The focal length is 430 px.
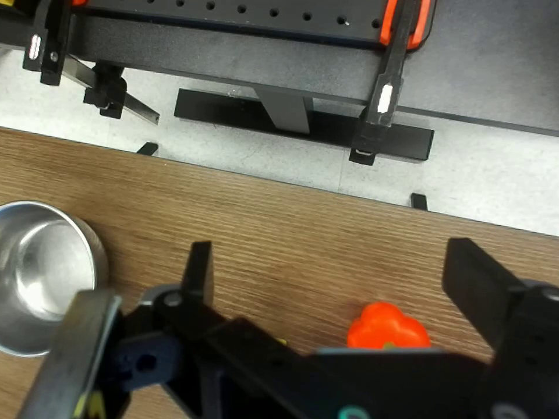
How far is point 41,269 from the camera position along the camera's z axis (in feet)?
1.192

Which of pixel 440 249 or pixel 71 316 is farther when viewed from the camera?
pixel 440 249

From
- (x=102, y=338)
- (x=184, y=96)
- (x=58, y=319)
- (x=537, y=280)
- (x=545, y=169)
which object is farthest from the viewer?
(x=184, y=96)

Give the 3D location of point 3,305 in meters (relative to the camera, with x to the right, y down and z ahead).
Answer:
(-0.232, 0.081, 0.347)

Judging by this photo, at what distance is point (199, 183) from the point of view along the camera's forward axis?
1.144 feet

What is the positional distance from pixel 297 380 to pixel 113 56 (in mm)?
365

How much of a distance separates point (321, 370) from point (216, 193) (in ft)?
0.906

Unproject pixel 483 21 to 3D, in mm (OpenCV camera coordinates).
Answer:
(150, -139, 327)

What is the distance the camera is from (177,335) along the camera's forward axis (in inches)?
4.06

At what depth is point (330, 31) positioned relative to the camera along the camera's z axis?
33.0cm

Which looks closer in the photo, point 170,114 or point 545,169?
point 545,169

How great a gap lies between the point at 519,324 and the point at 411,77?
10.56 inches

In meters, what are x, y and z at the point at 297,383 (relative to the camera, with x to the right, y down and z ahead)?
(0.003, 0.032, 0.078)

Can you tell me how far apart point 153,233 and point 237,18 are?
0.188 meters

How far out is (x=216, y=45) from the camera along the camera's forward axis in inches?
13.97

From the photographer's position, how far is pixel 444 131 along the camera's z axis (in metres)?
1.013

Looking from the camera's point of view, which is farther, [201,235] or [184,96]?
[184,96]

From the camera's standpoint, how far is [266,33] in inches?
13.54

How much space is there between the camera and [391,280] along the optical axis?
32.8cm

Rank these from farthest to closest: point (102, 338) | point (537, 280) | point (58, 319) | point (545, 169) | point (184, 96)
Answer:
point (184, 96) → point (545, 169) → point (58, 319) → point (537, 280) → point (102, 338)

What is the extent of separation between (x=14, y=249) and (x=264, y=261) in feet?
0.717

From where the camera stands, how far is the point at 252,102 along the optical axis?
3.476 feet

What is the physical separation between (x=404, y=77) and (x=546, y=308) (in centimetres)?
25.3
